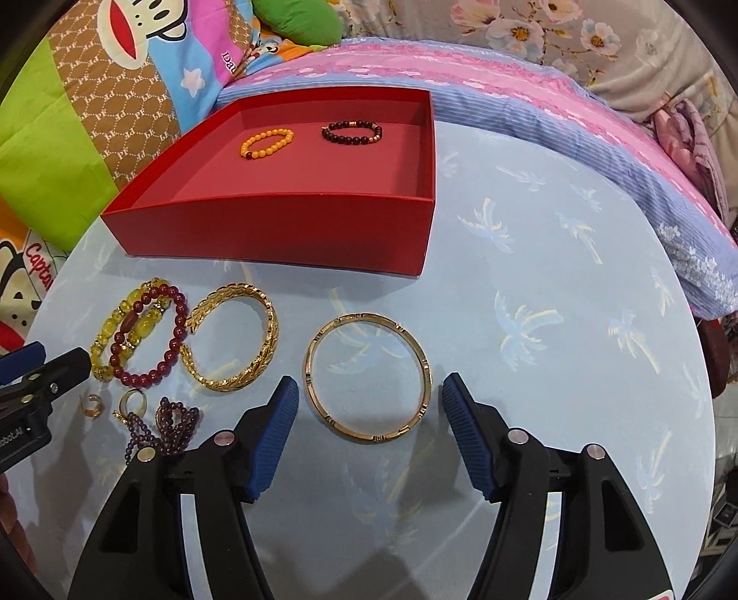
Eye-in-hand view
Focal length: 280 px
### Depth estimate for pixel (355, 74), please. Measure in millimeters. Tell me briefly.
In this image, the depth of pixel (355, 74) is roughly 335 millimeters.

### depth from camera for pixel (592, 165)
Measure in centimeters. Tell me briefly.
The camera is separated from pixel (592, 165) by 28 centimeters.

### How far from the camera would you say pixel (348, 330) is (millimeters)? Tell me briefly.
The depth of pixel (348, 330) is 136 millimeters.

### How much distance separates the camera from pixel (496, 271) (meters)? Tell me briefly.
The distance between the lens and pixel (496, 271) is 0.16 meters.

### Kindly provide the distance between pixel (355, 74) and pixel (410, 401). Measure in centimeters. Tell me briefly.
Between pixel (355, 74) and pixel (410, 401), the distance is 46 centimeters.

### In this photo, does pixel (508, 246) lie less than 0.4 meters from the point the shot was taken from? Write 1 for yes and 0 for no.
1

